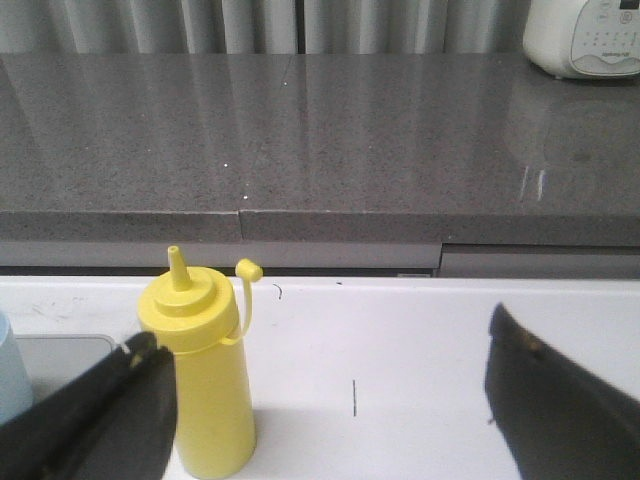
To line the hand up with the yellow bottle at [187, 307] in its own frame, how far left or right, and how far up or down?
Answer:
left 81 mm and down 77 mm
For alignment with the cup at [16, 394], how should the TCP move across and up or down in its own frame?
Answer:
left 221 mm and down 167 mm
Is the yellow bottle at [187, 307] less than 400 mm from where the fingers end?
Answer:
yes
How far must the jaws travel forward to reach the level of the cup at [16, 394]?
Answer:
approx. 193 mm
